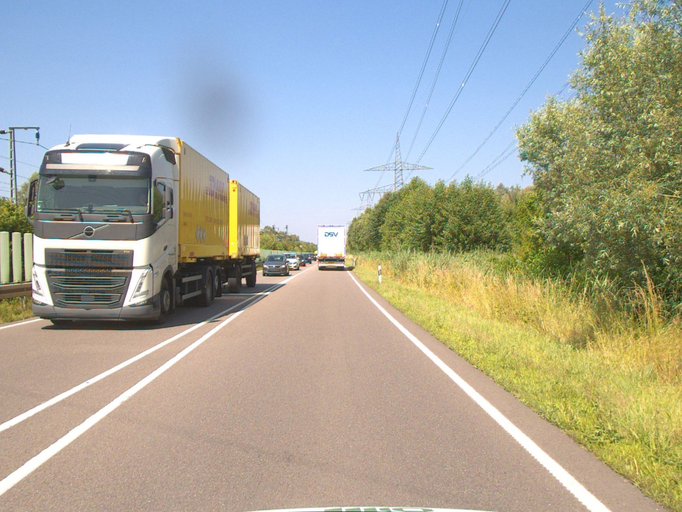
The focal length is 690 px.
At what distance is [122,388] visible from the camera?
7893 mm

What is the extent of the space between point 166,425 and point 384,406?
7.10 feet

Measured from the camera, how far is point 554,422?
249 inches

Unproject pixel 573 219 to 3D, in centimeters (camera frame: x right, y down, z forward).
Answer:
(334, -50, 986)

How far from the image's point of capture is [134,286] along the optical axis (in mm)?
14335

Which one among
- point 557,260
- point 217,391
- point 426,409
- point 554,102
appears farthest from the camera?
point 557,260

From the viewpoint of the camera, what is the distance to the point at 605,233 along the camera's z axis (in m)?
10.1

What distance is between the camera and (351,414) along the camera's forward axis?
21.8 feet

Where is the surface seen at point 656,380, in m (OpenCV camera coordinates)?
(3.77, 1.41, 8.21)

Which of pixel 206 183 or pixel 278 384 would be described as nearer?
pixel 278 384

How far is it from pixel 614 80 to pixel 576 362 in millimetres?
7295

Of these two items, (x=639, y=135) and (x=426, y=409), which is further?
(x=639, y=135)

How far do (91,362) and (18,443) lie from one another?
4.33m

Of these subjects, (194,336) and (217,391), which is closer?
(217,391)

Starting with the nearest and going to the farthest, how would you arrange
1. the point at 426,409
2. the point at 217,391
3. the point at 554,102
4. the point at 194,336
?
the point at 426,409
the point at 217,391
the point at 194,336
the point at 554,102

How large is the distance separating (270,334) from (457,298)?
956 cm

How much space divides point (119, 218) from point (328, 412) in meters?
9.16

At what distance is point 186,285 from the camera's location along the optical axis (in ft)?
56.4

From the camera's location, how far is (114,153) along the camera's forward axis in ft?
49.6

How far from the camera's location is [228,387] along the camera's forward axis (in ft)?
26.0

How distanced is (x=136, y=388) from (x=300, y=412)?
7.23 ft

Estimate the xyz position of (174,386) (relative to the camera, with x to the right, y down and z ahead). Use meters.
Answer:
(-1.94, 1.44, 8.01)

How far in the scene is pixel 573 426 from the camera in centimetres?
619
